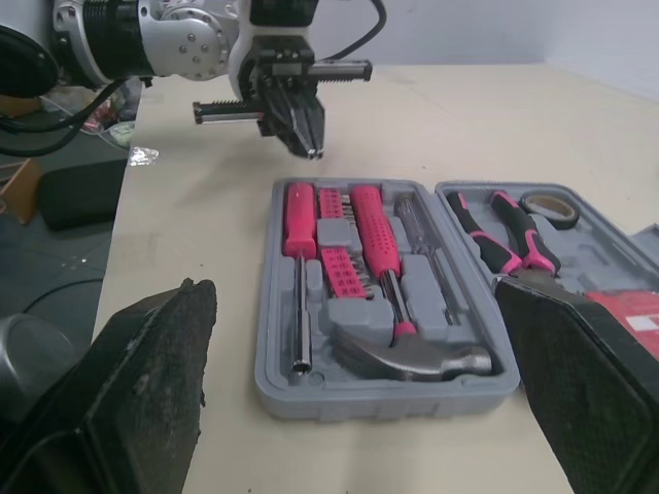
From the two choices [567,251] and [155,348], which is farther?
[567,251]

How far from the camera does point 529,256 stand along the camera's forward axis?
9.90 inches

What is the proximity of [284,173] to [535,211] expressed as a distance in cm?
20.2

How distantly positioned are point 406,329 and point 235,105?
0.639 feet

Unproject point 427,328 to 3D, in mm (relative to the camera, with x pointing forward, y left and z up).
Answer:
(198, -47, -39)

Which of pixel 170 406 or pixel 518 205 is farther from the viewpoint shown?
pixel 518 205

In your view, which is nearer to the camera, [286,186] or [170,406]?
[170,406]

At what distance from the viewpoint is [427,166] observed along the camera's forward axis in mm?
392

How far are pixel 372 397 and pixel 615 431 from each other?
0.115 m

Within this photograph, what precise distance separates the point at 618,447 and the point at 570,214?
28.3 cm

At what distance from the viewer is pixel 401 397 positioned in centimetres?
16.8

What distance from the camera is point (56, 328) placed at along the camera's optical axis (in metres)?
0.381

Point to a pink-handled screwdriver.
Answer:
[298,221]

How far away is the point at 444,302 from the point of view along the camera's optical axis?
0.215 metres

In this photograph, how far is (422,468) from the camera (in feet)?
0.529

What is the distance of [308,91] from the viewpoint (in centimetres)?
28.1

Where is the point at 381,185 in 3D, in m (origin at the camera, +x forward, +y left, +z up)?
(0.315, -0.039, 0.048)

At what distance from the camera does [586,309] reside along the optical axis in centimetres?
7.2
